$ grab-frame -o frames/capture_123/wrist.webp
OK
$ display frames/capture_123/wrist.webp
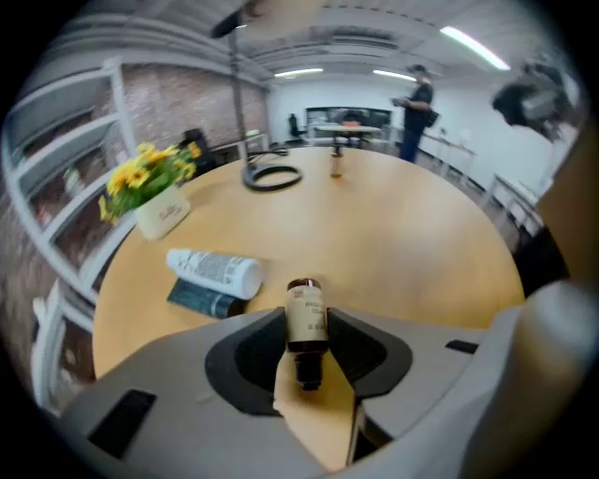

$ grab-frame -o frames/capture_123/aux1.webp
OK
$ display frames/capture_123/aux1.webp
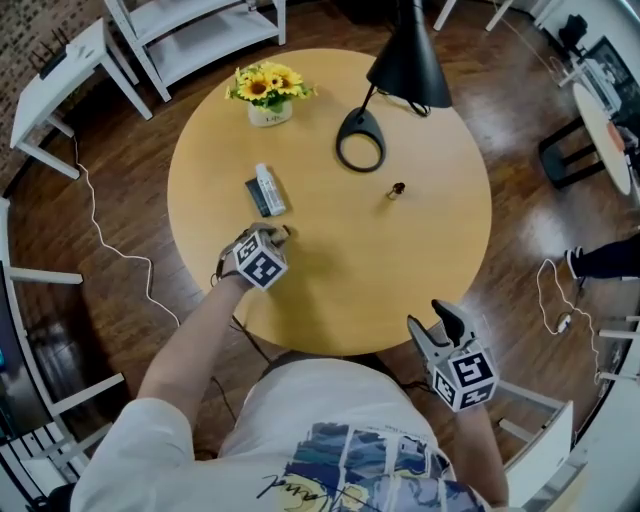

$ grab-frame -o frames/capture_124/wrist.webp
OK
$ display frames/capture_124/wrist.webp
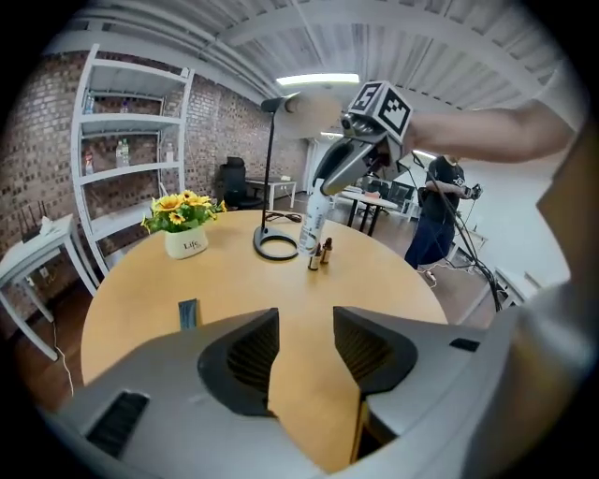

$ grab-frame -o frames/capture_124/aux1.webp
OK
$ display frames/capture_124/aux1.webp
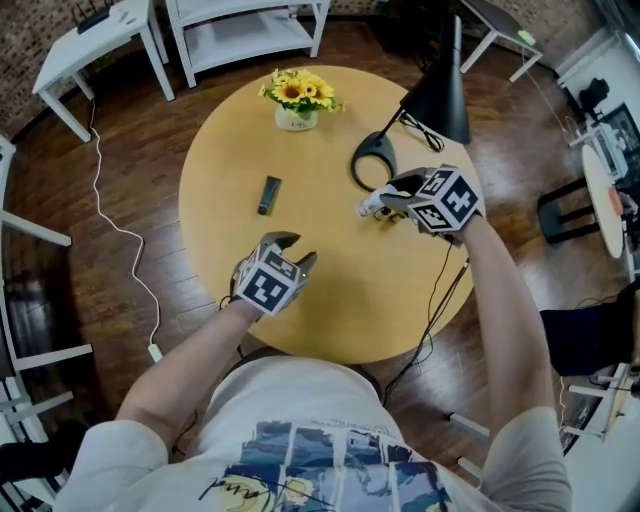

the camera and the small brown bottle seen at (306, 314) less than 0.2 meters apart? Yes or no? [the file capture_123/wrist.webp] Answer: Yes.
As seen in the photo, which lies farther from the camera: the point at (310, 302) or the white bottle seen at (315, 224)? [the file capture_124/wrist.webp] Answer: That's the point at (310, 302).
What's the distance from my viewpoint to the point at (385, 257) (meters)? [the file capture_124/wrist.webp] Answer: Around 0.50 meters.
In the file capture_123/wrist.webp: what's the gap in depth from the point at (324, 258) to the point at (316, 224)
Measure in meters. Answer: Looks like 0.04 meters.
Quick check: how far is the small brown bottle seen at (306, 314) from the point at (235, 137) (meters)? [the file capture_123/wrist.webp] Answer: The distance is about 4.12 meters.
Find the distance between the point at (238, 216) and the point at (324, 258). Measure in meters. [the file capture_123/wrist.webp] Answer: My estimate is 0.18 meters.
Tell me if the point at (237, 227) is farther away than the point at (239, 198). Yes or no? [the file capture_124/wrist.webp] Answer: No.
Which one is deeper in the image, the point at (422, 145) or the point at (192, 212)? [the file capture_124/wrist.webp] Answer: That would be the point at (192, 212).
